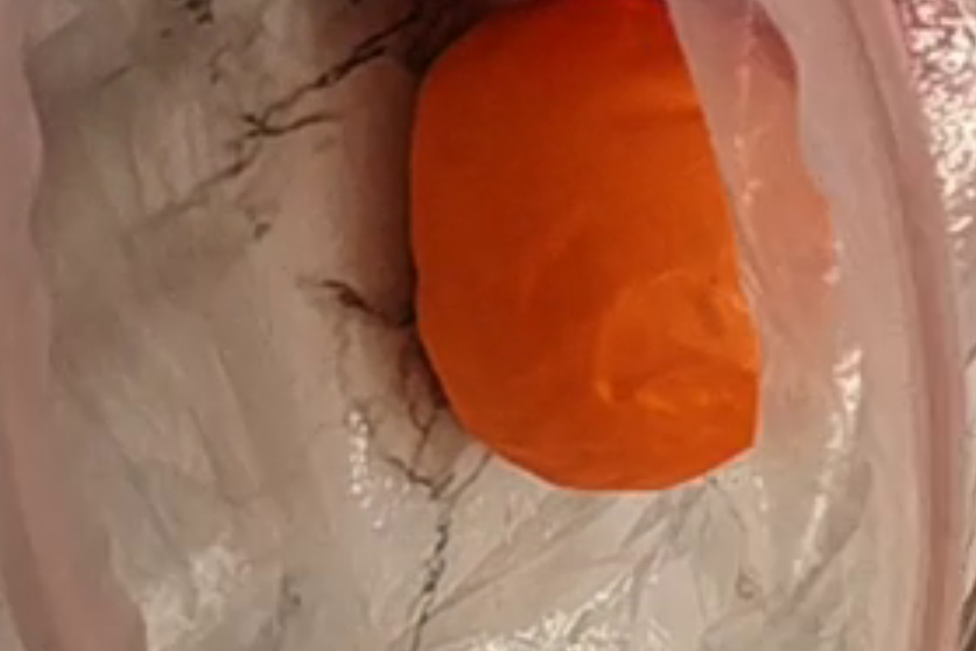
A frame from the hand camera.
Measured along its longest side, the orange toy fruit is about 2.9 inches.
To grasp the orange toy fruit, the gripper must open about 1.8 inches.
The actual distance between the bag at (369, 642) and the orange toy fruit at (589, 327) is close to 2.4 inches.
